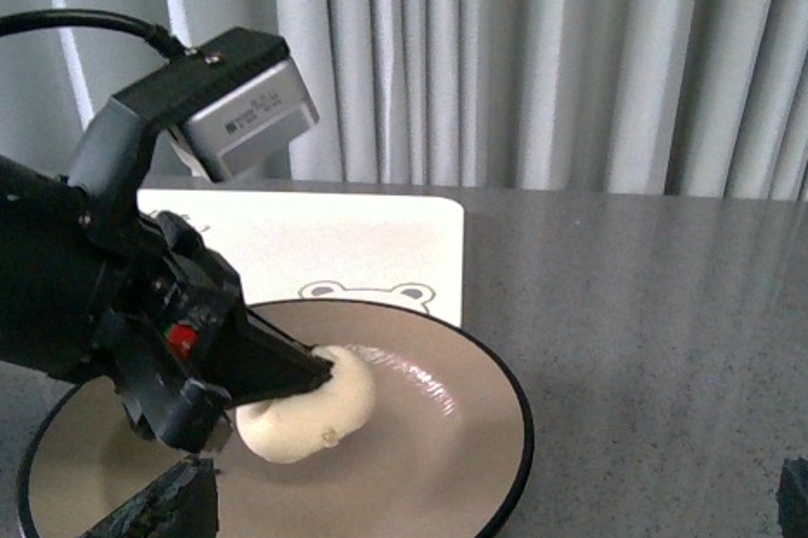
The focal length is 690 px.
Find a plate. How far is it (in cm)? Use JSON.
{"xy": [391, 525], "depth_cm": 29.0}
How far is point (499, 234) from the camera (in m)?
0.61
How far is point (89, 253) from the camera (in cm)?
21.0
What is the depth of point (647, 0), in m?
0.61
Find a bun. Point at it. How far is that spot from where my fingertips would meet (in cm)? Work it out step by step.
Where the fingertips would meet: at (482, 477), depth ≈ 10.0 cm
Bun: at (314, 410), depth ≈ 30.0 cm
Ahead = object depth - fingertip depth = 30.0 - 10.0 = 20.0 cm
Right of the fingertips ≈ -5.7 cm
Down from the fingertips ≈ 1.6 cm
Total distance = √(ahead² + right² + down²) = √(20.0² + (-5.7)² + 1.6²) = 20.9 cm
